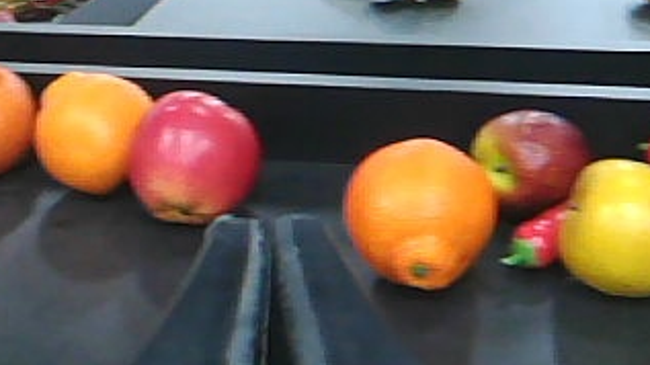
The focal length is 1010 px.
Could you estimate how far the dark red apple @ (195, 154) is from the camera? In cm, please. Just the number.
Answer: 71
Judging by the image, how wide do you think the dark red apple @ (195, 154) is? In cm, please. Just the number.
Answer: 9
